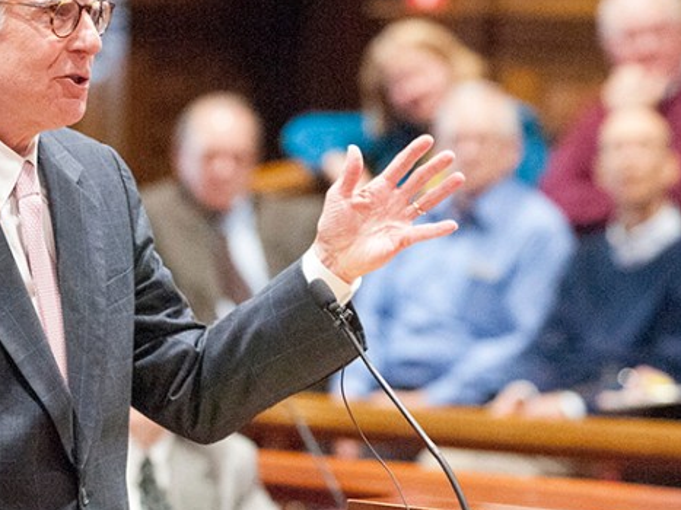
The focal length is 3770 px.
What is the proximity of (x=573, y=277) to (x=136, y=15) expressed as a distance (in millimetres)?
7183

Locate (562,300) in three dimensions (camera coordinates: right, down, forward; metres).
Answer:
(0.62, 0.13, 10.59)

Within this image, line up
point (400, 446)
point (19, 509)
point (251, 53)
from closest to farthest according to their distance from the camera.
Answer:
point (19, 509), point (400, 446), point (251, 53)

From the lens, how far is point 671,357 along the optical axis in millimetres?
10238

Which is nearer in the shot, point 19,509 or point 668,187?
point 19,509

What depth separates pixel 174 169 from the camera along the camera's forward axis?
17752 mm

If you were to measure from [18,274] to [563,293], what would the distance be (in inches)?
245

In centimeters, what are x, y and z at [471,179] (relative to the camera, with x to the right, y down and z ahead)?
(38, -21, 1079)

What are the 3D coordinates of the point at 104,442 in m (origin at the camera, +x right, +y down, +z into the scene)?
(-0.28, 0.23, 4.54)

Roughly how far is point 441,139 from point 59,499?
6.61m

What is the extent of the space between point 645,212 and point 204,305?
1562 millimetres

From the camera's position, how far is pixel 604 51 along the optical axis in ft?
48.7

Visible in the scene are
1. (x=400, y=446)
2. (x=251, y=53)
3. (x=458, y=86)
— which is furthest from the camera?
(x=251, y=53)

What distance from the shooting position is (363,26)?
1884cm

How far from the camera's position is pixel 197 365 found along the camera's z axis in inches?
187

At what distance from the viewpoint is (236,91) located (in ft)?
61.4

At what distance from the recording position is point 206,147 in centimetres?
1202

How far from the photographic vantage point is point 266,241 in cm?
1206

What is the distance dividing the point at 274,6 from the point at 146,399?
46.8 feet

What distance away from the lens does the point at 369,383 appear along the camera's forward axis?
1093 cm

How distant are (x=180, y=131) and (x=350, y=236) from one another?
8.00 meters

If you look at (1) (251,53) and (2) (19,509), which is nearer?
(2) (19,509)

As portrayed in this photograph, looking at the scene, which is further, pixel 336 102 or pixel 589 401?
pixel 336 102
